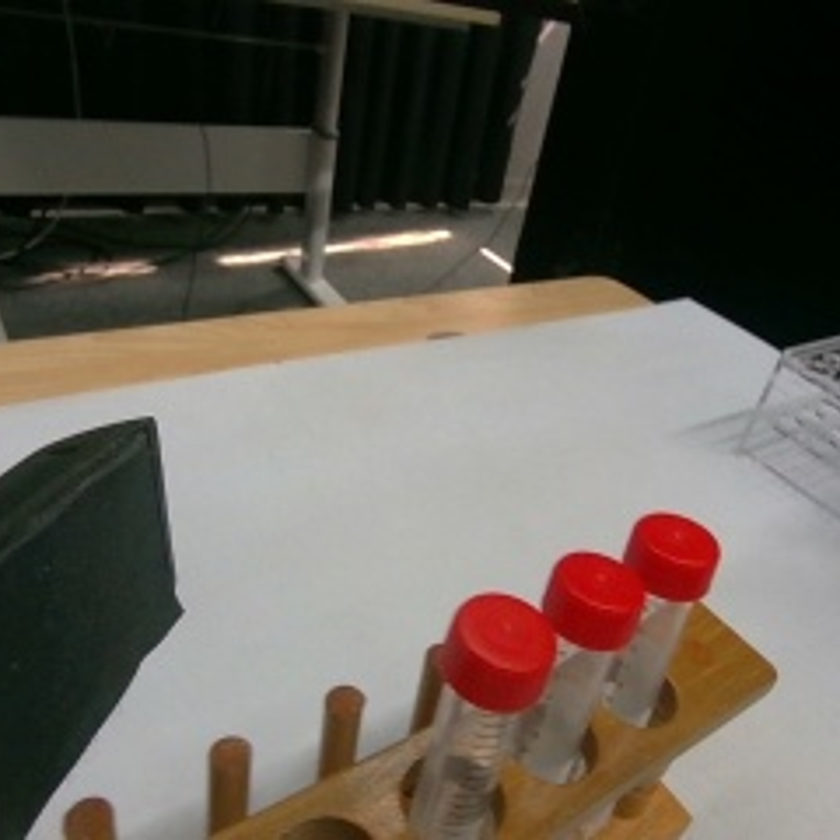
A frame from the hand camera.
**Question:** Nudging the red-capped graduated tube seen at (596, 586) so it sits nearer the image's vertical centre line means moving it which way, left or right? Return JSON.
**Answer:** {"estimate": "left"}

**Question:** Suppose the red-capped graduated tube moved straight down the image without any sideways drift. Would it end up in the left half of the frame? Return JSON.
**Answer:** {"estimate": "no"}

